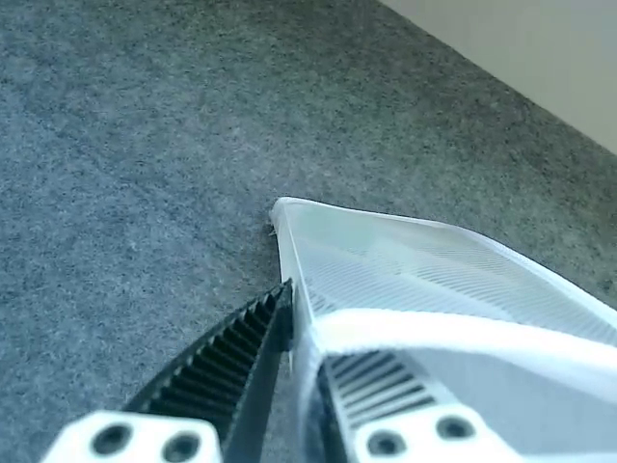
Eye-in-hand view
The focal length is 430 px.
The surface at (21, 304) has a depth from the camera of twenty-five centimetres.
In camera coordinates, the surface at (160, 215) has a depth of thirty centimetres.
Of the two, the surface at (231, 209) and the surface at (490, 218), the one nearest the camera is the surface at (231, 209).
